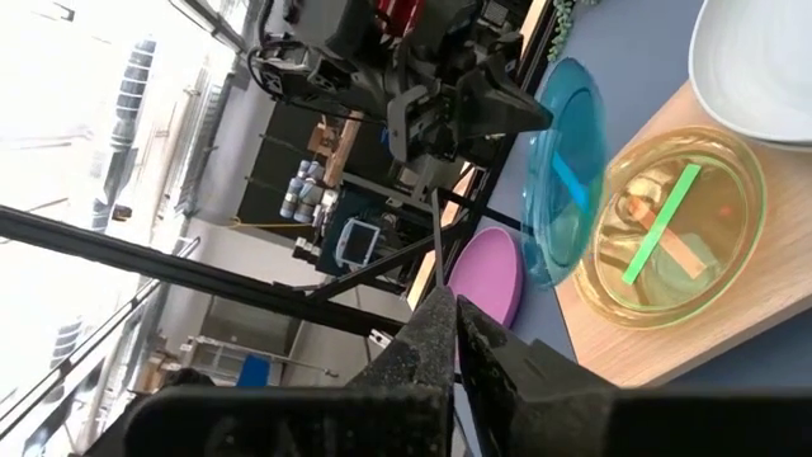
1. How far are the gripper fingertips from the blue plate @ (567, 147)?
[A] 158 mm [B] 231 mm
B
